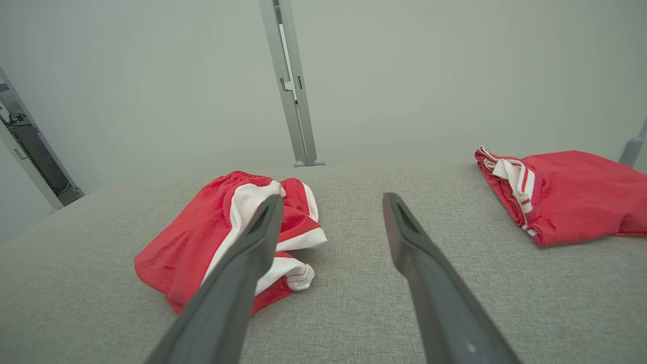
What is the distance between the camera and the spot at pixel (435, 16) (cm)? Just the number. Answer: 59.2
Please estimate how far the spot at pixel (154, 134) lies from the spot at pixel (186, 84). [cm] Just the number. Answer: 23.6
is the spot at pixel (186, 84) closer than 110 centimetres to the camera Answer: Yep.
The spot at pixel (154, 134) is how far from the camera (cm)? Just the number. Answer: 85.7
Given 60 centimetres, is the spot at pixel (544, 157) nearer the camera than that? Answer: Yep.
